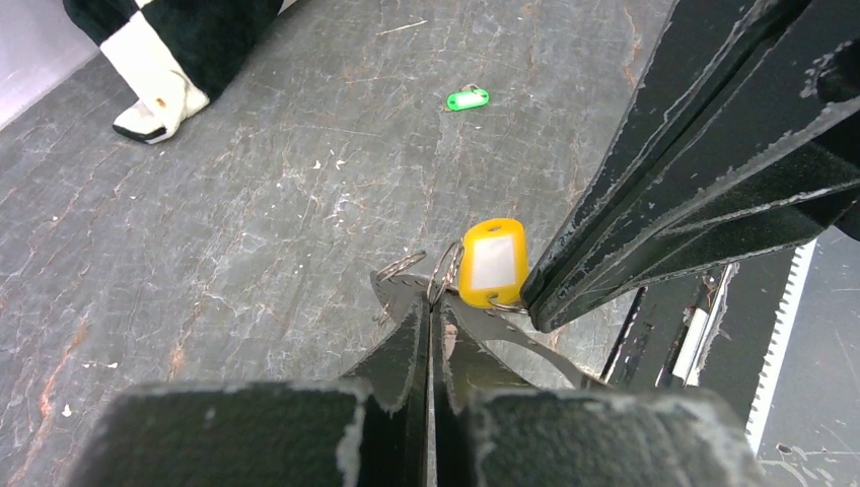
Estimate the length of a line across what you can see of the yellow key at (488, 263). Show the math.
Real size ≈ 2.0 cm
Opposite edges: (461, 263), (526, 263)
Size in the image = 526 - 461 = 65 px
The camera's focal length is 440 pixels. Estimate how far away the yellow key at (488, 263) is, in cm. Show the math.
Distance from the camera = focal length * real size / size in the image = 440 * 2.0 / 65 = 13.5 cm
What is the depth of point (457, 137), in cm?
49.0
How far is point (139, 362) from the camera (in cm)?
39.0
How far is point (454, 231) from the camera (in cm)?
44.0
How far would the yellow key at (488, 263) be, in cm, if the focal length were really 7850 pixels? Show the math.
Distance from the camera = focal length * real size / size in the image = 7850 * 2.0 / 65 = 241.5 cm
